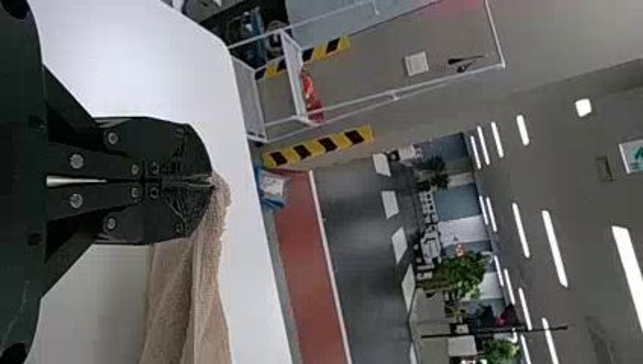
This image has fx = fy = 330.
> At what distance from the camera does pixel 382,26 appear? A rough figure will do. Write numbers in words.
Two hundred eight centimetres
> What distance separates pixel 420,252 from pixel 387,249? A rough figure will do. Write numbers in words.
Three hundred ninety-two centimetres
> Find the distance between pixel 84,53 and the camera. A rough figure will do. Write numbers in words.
Thirty-six centimetres
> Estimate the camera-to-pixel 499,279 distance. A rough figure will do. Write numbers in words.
One thousand one hundred ten centimetres
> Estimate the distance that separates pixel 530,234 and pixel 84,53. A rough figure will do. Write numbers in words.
Eight hundred twenty-eight centimetres
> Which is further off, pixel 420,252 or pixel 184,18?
Pixel 420,252
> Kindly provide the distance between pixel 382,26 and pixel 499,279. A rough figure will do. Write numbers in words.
One thousand one hundred fifty-one centimetres
